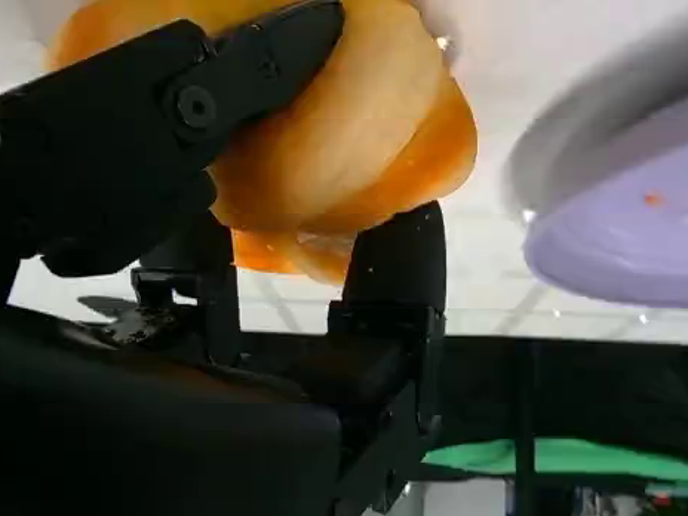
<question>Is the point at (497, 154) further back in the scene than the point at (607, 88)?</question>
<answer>Yep</answer>
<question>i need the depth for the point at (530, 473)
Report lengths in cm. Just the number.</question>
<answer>73.4</answer>
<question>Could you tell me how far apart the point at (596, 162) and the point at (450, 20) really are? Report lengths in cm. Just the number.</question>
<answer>6.0</answer>
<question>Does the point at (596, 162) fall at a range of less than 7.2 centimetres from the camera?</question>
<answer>Nope</answer>
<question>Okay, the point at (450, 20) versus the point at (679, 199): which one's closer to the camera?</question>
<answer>point at (450, 20)</answer>
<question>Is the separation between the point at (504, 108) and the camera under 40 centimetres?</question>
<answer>Yep</answer>
